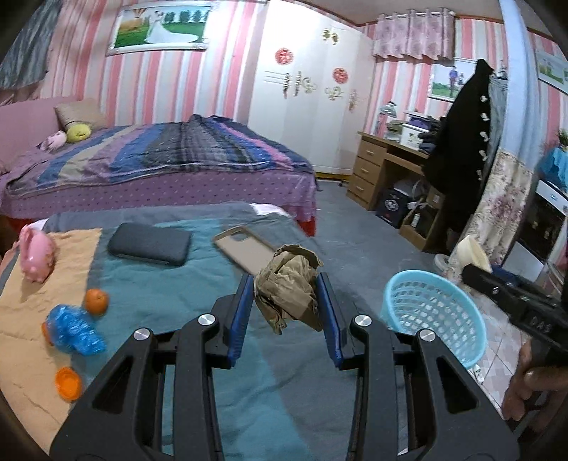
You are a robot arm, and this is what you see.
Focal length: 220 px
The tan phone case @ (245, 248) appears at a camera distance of 37.7 cm.
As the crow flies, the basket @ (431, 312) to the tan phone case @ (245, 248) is 44.3 cm.
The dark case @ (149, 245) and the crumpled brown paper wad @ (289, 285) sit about 30.6 cm from each other.
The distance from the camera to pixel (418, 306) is 41.5 cm.
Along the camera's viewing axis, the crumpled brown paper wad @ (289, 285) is 10.7 cm out.
